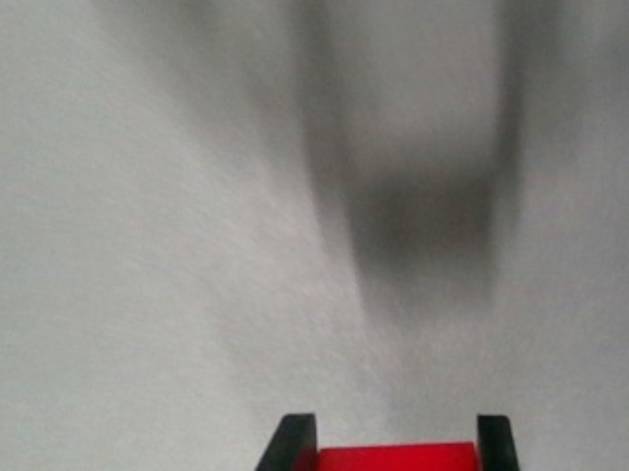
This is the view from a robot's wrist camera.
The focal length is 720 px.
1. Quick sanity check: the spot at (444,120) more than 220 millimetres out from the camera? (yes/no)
no
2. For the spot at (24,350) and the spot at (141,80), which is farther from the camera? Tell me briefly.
The spot at (24,350), by depth.
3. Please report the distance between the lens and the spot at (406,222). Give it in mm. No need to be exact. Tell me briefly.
Roughly 181 millimetres from the viewpoint.
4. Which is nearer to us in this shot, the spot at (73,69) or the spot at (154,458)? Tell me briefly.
Going with the spot at (73,69).
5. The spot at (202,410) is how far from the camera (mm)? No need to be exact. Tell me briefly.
Maybe 221 millimetres.
